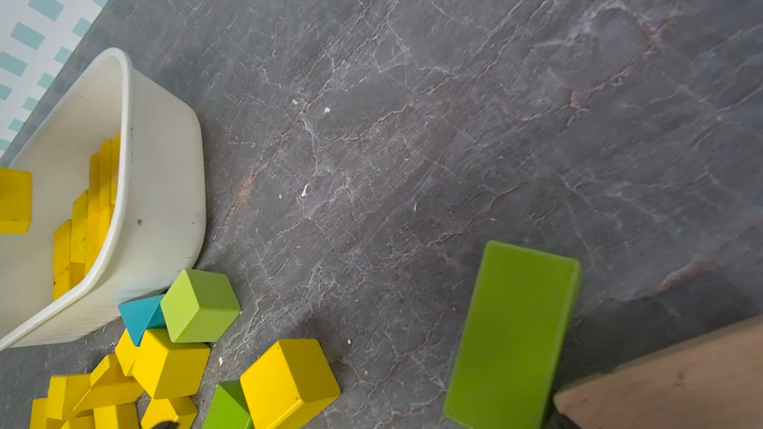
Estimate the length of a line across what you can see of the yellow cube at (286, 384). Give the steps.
Real span ≈ 4.0 cm
Edges: (247, 402), (329, 366)
Span in the image = √((329 − 247)² + (402 − 366)²) = 90 px
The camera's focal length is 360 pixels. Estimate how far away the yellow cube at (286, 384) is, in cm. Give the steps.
Distance from the camera = focal length × real span ÷ span in the image = 360 × 4.0 ÷ 90 = 16.0 cm
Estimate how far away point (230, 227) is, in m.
0.247
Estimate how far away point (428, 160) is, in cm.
17.5
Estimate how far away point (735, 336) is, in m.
0.090
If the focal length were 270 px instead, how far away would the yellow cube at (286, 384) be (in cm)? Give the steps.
Distance from the camera = focal length × real span ÷ span in the image = 270 × 4.0 ÷ 90 = 12.0 cm
